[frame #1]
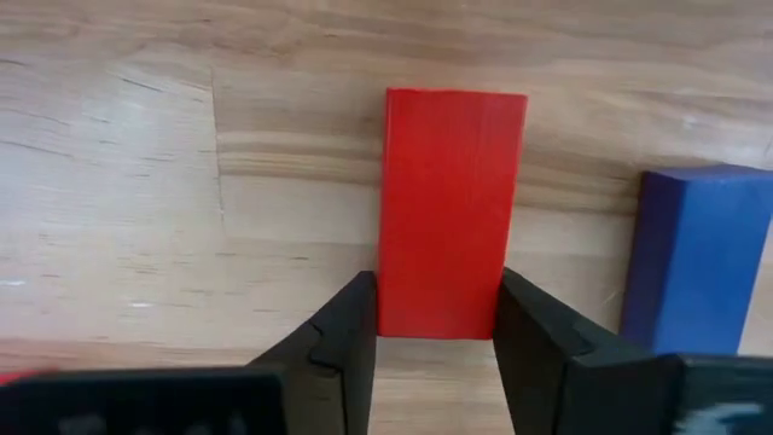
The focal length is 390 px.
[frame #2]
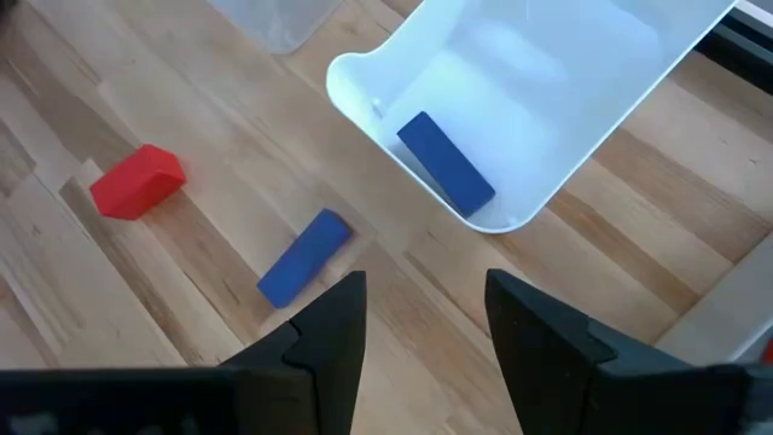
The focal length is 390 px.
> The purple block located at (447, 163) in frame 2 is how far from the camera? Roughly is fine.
around 26cm
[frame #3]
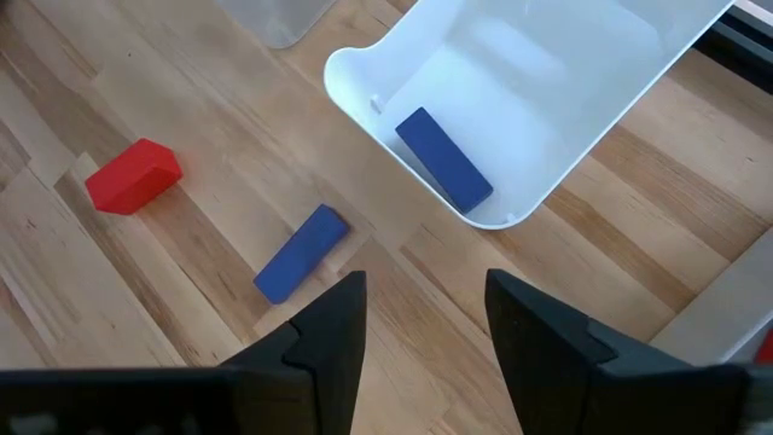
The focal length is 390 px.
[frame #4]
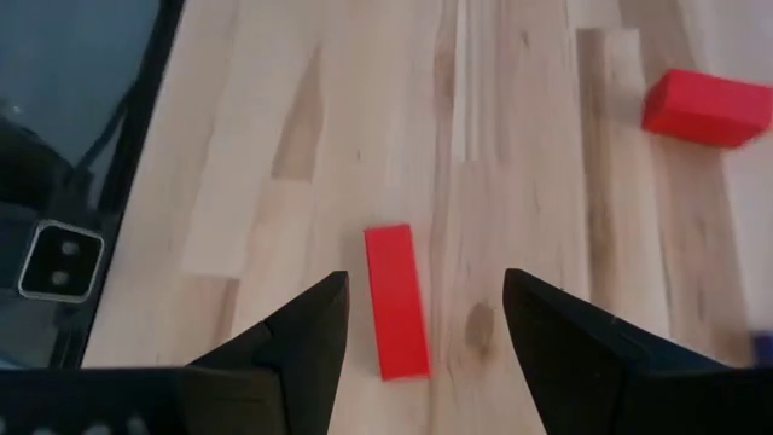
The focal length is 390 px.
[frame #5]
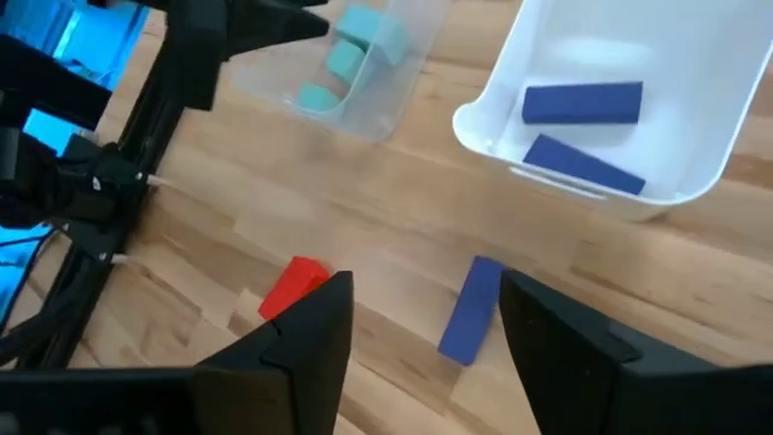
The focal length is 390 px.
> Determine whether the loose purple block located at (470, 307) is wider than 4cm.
no
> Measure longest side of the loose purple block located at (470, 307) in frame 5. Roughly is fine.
around 8cm
